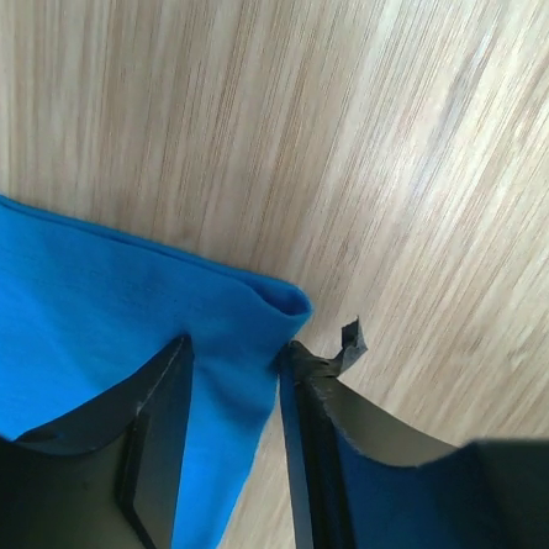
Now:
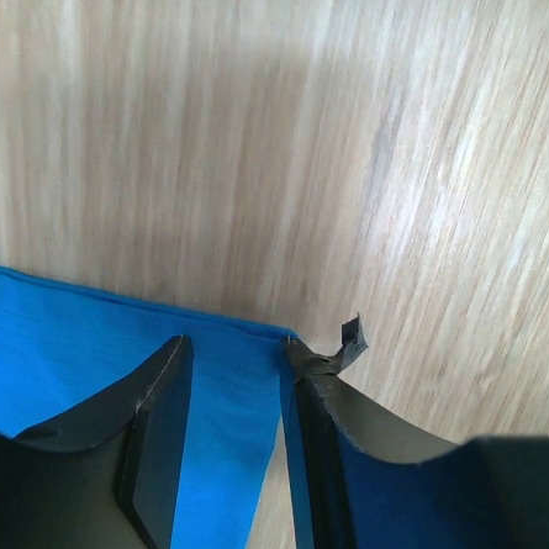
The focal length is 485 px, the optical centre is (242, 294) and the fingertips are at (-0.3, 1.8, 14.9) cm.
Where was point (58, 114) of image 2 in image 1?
[81, 15]
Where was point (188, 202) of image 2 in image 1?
[227, 137]
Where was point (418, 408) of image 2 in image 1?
[443, 381]
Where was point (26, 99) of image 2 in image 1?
out of view
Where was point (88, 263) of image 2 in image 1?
[102, 196]
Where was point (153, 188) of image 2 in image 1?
[188, 116]
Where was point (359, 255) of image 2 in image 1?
[411, 216]
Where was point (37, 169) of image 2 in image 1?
[50, 82]
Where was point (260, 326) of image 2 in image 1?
[287, 286]
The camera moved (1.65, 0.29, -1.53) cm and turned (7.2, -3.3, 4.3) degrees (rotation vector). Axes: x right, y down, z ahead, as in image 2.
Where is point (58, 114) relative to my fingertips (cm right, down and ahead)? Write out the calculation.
Same point in image 1: (81, 15)
Lens distortion: small
Without the rotation = (81, 15) rotated by (-7.2, 3.3, -4.3) degrees = (103, 106)
Parallax in x = 103 - 58 = 45 px
Pixels from centre = 103 - 242 = -139 px
Depth = (focal length * move right - pixels from centre * move ahead) / parallax = (485 * 1.65 - (-139) * (-1.53)) / 45 = (800.25 - 212.67) / 45 = 587.58 / 45 = 13.1 cm
Right of the camera = (x - centre x) * depth / focal length = (58 - 242) * 13.1 / 485 = -5.0 cm
Down from the camera = (y - centre y) * depth / focal length = (114 - 294) * 13.1 / 485 = -4.9 cm
Offset = (right, down, depth) - fingertips = (-5.0, -4.9, 13.1) - (-0.3, 1.8, 14.9) = (-4.7, -6.7, -1.8) cm
Between the fingers? no
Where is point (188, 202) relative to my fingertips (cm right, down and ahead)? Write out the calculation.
Same point in image 1: (227, 137)
Lens distortion: small
Without the rotation = (227, 137) rotated by (-7.2, 3.3, -4.3) degrees = (246, 203)
Parallax in x = 246 - 188 = 58 px
Pixels from centre = 246 - 242 = 4 px
Depth = (focal length * move right - pixels from centre * move ahead) / parallax = (485 * 1.65 - 4 * (-1.53)) / 58 = (800.25 - (-6.12)) / 58 = 806.37 / 58 = 13.9 cm
Right of the camera = (x - centre x) * depth / focal length = (188 - 242) * 13.9 / 485 = -1.5 cm
Down from the camera = (y - centre y) * depth / focal length = (202 - 294) * 13.9 / 485 = -2.6 cm
Offset = (right, down, depth) - fingertips = (-1.5, -2.6, 13.9) - (-0.3, 1.8, 14.9) = (-1.2, -4.4, -1.0) cm
Between the fingers? no
